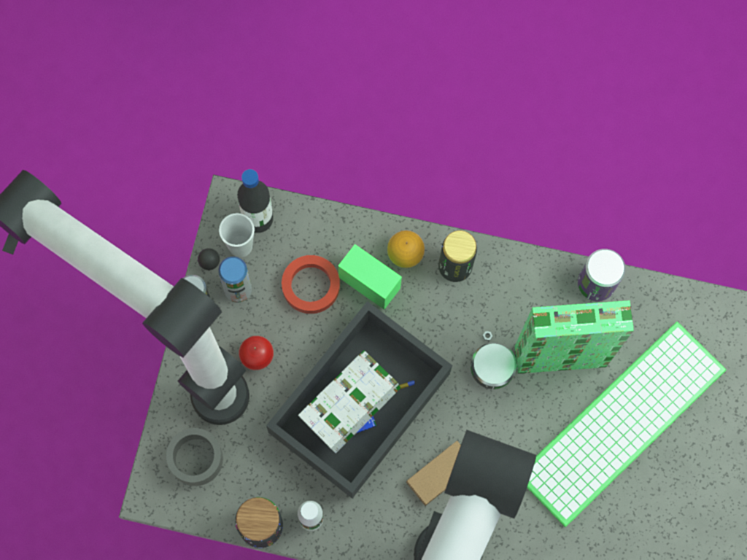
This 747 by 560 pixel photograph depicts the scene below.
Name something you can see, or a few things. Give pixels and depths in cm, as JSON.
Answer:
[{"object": "keyboard", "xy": [621, 423], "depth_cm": 269.4}, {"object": "block", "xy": [369, 276], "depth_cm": 270.1}]

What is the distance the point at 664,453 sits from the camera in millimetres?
2692

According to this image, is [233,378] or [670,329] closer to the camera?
[233,378]

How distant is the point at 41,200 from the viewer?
2321 mm

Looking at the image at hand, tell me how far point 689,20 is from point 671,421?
57.62 inches

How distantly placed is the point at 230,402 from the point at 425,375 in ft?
1.225

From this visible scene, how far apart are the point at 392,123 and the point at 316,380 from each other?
1.160 metres

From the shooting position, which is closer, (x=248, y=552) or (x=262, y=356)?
(x=262, y=356)

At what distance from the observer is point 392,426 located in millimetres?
2697

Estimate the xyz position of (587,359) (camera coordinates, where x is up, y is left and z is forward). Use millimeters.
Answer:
(-146, -396, 2656)

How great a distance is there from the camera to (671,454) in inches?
105.99

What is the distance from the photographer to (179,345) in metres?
2.154

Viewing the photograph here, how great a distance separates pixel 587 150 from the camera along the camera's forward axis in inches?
144.50

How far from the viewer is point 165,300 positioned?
85.50 inches

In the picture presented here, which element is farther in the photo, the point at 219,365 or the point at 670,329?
the point at 670,329

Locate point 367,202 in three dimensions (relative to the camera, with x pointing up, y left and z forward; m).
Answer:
(0.196, 0.016, 3.622)

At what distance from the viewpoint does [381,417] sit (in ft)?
8.862

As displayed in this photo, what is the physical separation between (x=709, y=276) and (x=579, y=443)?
105.6cm
